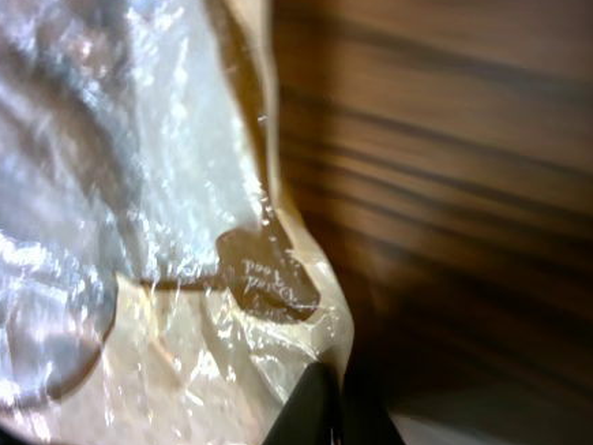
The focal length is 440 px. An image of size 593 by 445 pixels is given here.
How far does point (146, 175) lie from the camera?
0.109m

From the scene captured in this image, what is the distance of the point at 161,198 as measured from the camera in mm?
108

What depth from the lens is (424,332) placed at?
0.252 ft

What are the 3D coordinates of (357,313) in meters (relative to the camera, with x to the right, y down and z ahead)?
(0.012, 0.018, 0.085)

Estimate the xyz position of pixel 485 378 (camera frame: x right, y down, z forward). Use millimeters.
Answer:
(32, 27, 72)

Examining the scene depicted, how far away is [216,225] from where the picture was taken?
0.326 feet

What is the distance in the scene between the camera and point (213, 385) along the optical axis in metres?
0.119

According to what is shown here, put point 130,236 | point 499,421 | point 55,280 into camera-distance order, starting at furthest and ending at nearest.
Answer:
point 55,280, point 130,236, point 499,421

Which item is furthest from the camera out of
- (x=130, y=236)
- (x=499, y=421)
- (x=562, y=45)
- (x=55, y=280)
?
(x=55, y=280)

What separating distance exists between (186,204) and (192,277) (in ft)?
0.062

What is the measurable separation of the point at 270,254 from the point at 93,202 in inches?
2.53

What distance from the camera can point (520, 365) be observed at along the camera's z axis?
67mm

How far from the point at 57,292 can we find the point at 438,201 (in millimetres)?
145

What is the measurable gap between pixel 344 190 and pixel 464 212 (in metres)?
0.021

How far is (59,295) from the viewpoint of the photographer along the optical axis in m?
0.162

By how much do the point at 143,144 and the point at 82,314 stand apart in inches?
3.16

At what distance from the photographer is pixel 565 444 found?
6.8 centimetres

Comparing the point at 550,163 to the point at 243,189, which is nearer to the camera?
the point at 550,163

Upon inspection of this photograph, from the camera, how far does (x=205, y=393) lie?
123 mm

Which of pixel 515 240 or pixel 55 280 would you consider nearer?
pixel 515 240

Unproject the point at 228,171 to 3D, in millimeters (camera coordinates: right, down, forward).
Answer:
(-13, -10, 91)

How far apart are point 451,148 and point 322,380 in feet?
0.160
